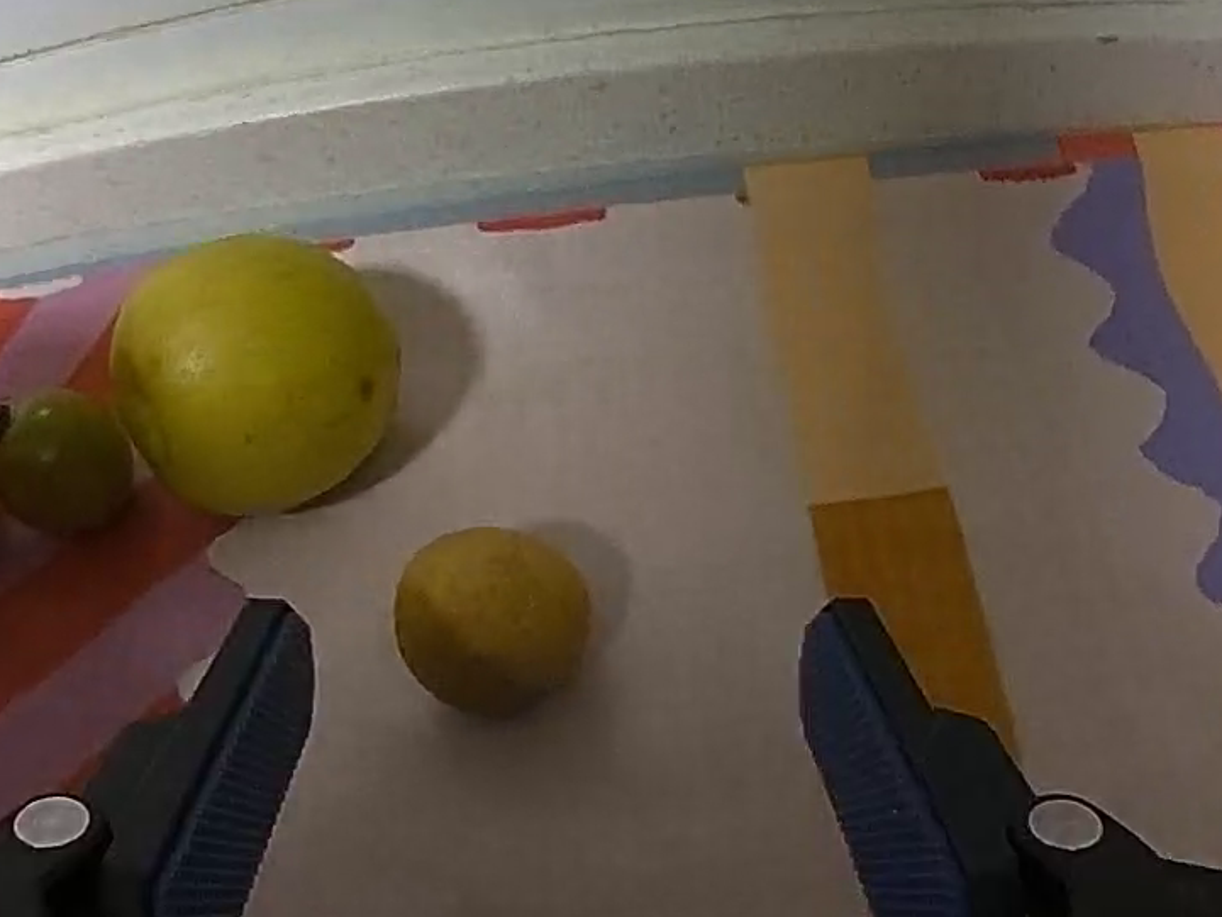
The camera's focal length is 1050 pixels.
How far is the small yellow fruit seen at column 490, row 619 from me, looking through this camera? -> ~141 mm
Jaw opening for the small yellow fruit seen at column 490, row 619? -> ~29 mm
